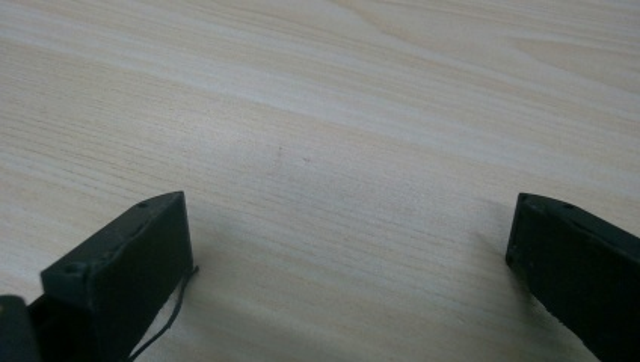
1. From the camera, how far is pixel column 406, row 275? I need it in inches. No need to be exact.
4 inches.
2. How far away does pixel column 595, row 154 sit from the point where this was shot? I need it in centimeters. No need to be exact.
11 centimeters.
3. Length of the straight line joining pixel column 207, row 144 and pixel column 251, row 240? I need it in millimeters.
40 millimeters.
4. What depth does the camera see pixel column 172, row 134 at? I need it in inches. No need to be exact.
5 inches.
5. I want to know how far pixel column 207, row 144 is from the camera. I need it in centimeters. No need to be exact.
12 centimeters.
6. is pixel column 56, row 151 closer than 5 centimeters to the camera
No.
